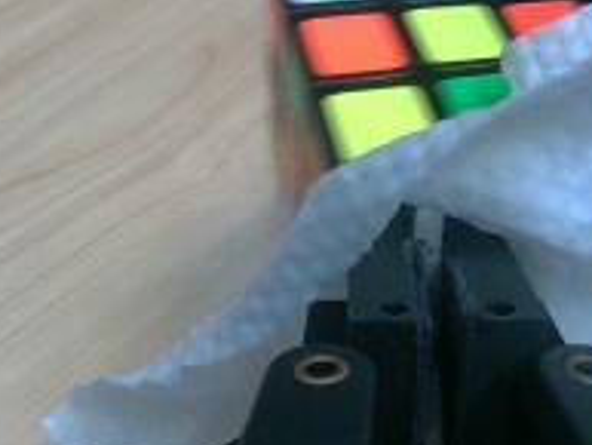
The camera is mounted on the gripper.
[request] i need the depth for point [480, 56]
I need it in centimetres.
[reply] Point [480, 56] is at a depth of 11.2 cm.
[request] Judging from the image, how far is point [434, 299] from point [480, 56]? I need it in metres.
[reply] The straight-line distance between point [434, 299] and point [480, 56] is 0.045 m.
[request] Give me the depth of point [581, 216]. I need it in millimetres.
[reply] From where the picture was taken, point [581, 216] is about 87 mm away.
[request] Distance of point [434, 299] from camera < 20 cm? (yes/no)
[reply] Yes.
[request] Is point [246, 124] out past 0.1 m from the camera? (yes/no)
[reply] Yes.
